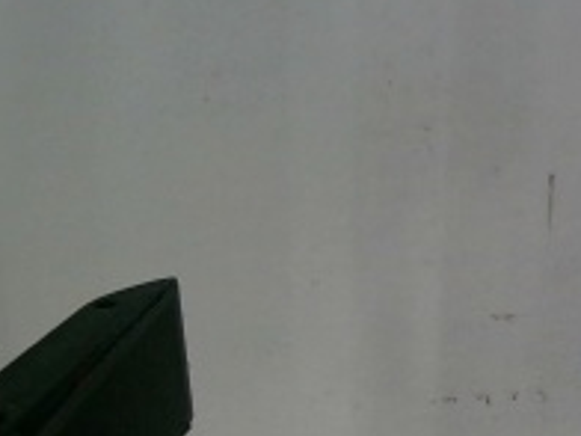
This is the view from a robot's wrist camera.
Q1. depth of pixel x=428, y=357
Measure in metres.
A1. approximately 0.20m

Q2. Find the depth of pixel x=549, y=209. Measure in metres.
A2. approximately 0.18m

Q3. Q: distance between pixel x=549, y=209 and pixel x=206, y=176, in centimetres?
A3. approximately 10cm

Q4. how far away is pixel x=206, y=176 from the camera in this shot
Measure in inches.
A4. approximately 8in

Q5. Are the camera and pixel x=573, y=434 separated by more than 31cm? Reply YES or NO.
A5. NO

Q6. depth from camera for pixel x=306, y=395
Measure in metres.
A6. approximately 0.20m

